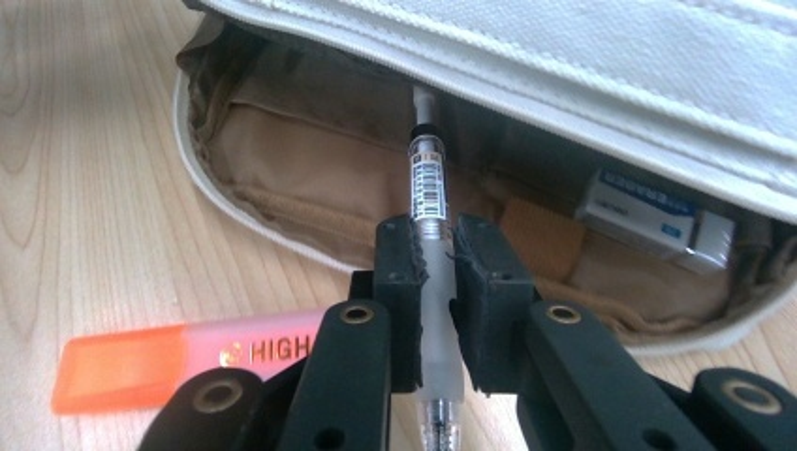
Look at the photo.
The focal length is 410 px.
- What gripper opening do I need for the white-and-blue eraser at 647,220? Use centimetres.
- 1.9 centimetres
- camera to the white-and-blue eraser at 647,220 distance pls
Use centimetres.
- 12.7 centimetres
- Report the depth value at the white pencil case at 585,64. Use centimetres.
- 8.2 centimetres
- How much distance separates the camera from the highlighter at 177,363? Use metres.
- 0.124 metres
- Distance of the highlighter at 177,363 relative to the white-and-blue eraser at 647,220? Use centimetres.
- 15.2 centimetres
